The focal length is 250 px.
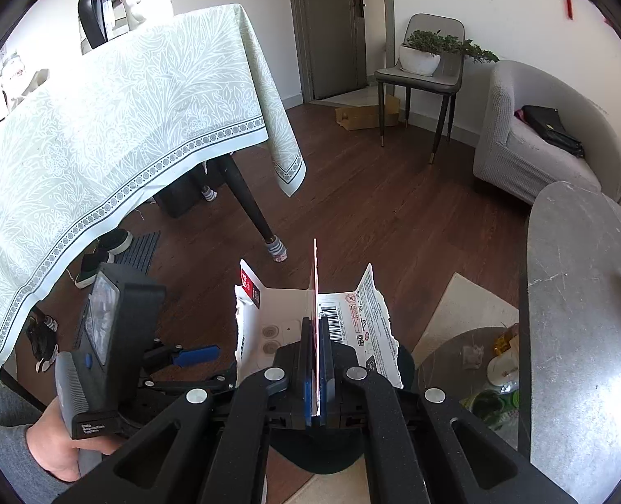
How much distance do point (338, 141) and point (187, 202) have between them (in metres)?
0.89

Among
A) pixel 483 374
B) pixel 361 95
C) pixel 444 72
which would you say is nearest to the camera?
pixel 483 374

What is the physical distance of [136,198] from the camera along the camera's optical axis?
13.15 inches

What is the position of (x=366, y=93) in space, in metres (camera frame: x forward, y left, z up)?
(2.115, -0.549, 1.589)

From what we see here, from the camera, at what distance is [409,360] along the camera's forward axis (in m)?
0.31

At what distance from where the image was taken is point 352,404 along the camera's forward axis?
0.223ft

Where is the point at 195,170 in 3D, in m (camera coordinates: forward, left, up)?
(0.959, 0.493, 0.350)

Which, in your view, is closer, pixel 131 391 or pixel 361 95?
pixel 131 391

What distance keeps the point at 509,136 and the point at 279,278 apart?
3.241 feet

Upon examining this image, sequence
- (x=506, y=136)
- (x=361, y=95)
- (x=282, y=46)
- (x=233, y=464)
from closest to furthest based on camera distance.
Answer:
(x=233, y=464), (x=506, y=136), (x=282, y=46), (x=361, y=95)

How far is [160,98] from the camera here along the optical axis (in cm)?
28.7

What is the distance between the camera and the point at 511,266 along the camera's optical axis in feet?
2.25

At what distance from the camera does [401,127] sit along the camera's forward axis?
57.58 inches

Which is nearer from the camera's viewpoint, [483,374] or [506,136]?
[483,374]

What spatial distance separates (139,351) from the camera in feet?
0.37

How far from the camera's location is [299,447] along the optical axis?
0.24m

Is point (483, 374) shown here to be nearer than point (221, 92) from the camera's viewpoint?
No

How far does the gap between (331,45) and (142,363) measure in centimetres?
255.6

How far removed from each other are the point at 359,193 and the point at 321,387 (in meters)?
1.00

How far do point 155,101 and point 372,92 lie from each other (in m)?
2.44

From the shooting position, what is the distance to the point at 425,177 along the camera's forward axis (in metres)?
1.06

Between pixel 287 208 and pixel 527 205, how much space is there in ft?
3.80

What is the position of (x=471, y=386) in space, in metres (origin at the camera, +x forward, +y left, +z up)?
(0.373, -0.321, -0.267)
